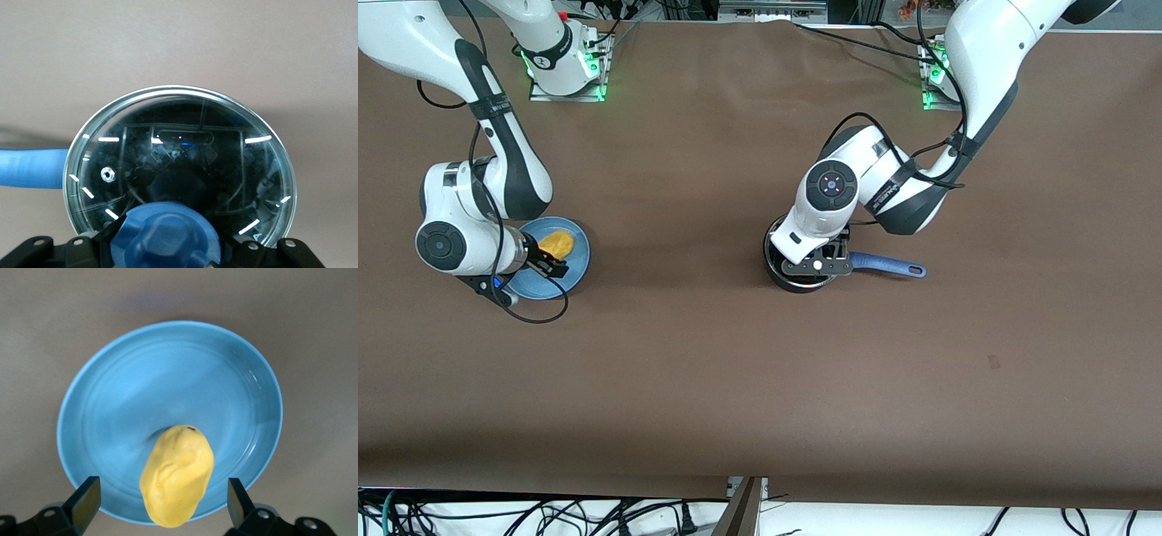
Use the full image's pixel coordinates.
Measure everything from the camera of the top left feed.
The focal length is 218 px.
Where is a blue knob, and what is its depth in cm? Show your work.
Location: (165, 232)
Opposite edges: (115, 234), (217, 234)
Span in pixels = 217 − 115 = 102 px
Real span ≈ 5.6 cm
Depth = focal length × real span ÷ span in pixels = 218 × 5.6 ÷ 102 = 12.0 cm
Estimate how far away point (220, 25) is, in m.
0.222
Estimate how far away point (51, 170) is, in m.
0.180
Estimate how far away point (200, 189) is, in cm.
16.9
